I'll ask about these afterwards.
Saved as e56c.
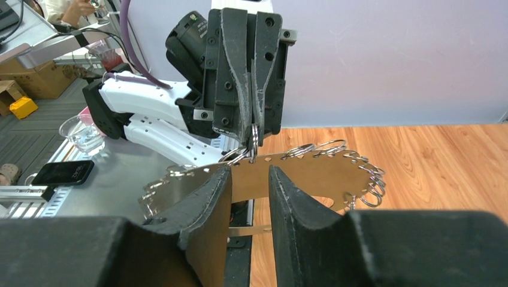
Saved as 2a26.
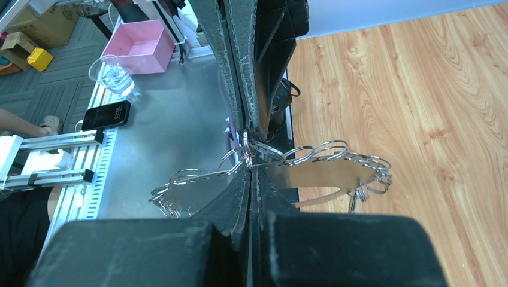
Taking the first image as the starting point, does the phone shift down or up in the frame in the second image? up
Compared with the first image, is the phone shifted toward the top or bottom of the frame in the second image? top
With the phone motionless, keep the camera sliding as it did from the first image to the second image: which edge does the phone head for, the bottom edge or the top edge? the top edge
